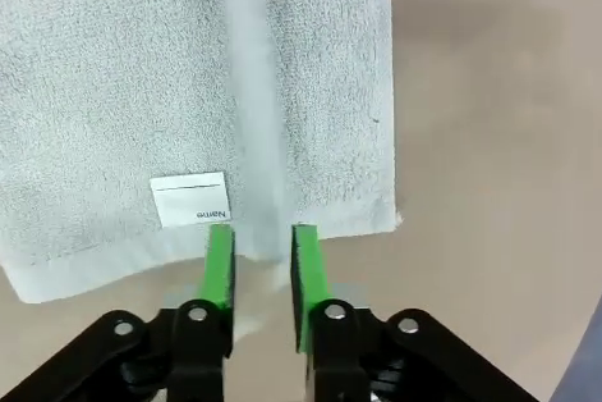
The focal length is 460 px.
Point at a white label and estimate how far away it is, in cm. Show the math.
Position in the image: (192, 199)
Edge pixels: (155, 203), (226, 195)
Size in the image = √((226 - 155)² + (203 - 195)²) = 71 px
Real size ≈ 3.2 cm
Depth = focal length × real size / size in the image = 460 × 3.2 / 71 = 20.7 cm
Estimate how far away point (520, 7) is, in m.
0.170
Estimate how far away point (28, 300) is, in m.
0.223
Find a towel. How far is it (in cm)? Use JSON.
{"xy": [152, 0], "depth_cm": 17.0}
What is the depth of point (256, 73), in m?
0.181
